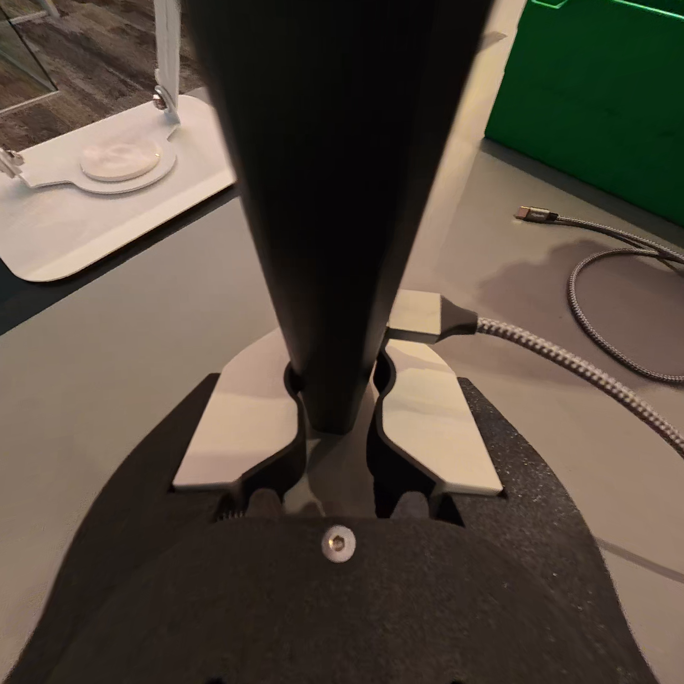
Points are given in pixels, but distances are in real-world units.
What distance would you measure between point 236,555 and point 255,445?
0.083 ft

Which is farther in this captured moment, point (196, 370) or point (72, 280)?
point (72, 280)

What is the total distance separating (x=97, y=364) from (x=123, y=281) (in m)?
0.063

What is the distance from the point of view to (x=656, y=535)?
138 millimetres

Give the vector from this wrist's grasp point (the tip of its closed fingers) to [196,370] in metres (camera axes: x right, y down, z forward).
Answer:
(-0.085, 0.025, 0.026)

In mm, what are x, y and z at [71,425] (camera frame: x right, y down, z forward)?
(-145, 45, 154)

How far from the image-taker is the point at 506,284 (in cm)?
20.7

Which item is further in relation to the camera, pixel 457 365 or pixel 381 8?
pixel 457 365

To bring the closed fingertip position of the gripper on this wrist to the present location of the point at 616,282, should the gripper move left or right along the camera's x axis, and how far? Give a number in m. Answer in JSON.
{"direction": "right", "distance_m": 0.203}

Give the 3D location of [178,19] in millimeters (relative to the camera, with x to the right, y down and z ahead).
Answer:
(-111, -220, 195)

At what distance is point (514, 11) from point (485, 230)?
0.537 metres

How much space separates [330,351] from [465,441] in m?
0.041

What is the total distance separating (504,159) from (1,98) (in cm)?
284.9

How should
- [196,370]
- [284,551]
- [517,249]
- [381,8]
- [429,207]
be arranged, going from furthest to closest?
[429,207] → [517,249] → [196,370] → [284,551] → [381,8]

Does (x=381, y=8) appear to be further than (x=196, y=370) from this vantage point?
No

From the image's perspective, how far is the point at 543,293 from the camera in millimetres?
204

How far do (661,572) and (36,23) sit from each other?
4.084 metres

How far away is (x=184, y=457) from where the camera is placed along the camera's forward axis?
0.220ft

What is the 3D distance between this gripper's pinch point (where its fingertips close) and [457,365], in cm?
8.2

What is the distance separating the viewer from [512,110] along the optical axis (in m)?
0.264

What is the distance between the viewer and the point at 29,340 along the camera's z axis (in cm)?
17.6

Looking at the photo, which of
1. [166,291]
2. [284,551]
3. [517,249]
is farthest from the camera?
[517,249]

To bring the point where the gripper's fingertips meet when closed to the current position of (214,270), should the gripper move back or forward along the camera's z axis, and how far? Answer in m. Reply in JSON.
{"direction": "forward", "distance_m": 0.062}

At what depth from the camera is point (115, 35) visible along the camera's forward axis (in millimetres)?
2111

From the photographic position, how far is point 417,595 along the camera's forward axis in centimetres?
4.4

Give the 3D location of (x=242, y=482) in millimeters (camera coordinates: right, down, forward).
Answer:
(-22, 31, 62)

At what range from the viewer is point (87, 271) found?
0.202 metres
